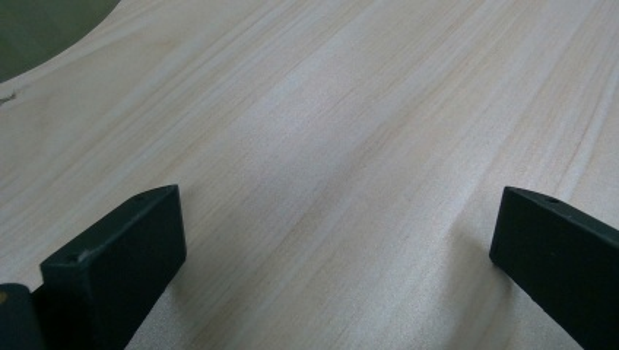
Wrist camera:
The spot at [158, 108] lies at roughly 12.1 centimeters from the camera.
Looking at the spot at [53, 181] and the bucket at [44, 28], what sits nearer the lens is the spot at [53, 181].
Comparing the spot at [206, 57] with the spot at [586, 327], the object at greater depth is the spot at [206, 57].
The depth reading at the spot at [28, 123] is 11.8 centimeters.
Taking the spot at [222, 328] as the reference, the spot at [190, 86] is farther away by 3.9 centimeters.
